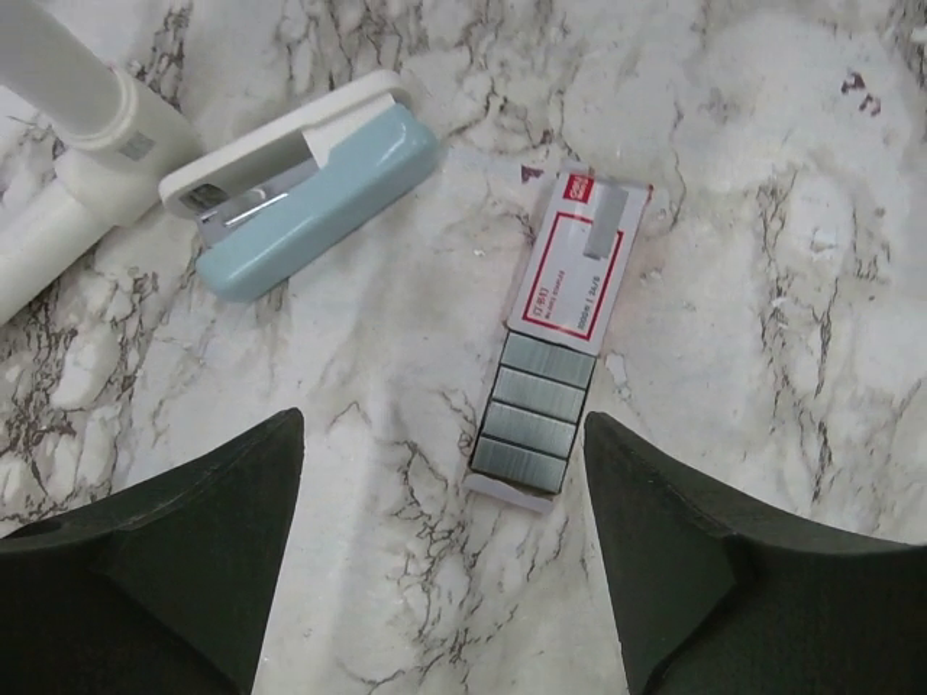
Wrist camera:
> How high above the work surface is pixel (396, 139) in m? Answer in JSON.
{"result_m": 0.027}
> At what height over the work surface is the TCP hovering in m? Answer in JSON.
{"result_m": 0.080}
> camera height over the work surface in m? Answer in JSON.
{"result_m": 0.229}
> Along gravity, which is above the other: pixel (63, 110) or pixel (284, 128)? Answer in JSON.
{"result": "pixel (63, 110)"}
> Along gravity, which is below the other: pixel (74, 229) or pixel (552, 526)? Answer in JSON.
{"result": "pixel (552, 526)"}
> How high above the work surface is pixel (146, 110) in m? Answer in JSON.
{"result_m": 0.044}
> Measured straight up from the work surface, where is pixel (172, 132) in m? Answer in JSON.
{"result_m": 0.029}
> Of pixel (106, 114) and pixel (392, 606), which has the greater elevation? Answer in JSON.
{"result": "pixel (106, 114)"}
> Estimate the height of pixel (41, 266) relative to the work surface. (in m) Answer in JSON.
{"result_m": 0.019}
